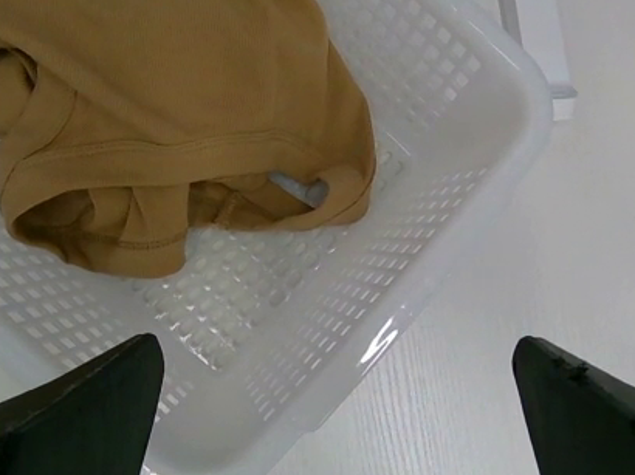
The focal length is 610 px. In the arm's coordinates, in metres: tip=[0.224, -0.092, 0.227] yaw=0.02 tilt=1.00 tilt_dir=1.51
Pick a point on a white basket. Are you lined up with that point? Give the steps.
White basket: at (271, 324)
Going straight down, the gripper lands at: (307, 349)
Gap right in the image ≈ -0.018 m
Gap up in the image ≈ 0.014 m
Image right, in the arm's axes = (cos(yaw), sin(yaw)) = (cos(0.02), sin(0.02)) = (1.000, 0.020)
Image up, in the arm's axes = (-sin(yaw), cos(yaw)) = (-0.020, 1.000)
Move = gap right × image right + gap up × image up = -0.018 × (1.000, 0.020) + 0.014 × (-0.020, 1.000) = (-0.018, 0.014) m
New position = tip + move = (0.224, -0.092) + (-0.018, 0.014) = (0.206, -0.078) m
Length of the move = √((-0.018)² + 0.014²) = 0.023 m
Lined up (within 0.02 m)? 0.023 ≥ 0.02, so no
